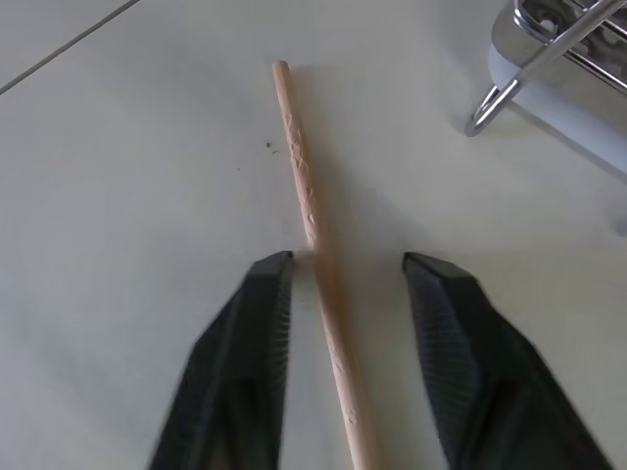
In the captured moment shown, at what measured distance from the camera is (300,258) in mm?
103

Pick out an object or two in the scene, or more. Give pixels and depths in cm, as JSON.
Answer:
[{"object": "chopstick", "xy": [314, 224], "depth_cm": 10.4}]

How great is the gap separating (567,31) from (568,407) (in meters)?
0.073

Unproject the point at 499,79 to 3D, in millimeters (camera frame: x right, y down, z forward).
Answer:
(48, -41, 99)

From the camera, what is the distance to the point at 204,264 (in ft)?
0.338

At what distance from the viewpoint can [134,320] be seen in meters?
0.101

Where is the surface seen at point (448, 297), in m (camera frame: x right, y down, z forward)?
(0.026, 0.012, 0.076)

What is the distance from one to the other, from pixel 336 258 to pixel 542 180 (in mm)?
63

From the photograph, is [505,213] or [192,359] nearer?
[192,359]

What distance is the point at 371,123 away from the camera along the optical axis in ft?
0.369

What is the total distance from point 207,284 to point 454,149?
0.258 ft

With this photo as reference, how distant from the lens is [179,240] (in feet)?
0.344

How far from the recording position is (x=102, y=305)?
101 millimetres

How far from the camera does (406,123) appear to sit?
11.3 cm

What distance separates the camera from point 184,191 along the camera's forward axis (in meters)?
0.108

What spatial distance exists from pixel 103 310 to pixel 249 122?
65mm

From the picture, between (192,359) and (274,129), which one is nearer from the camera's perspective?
(192,359)
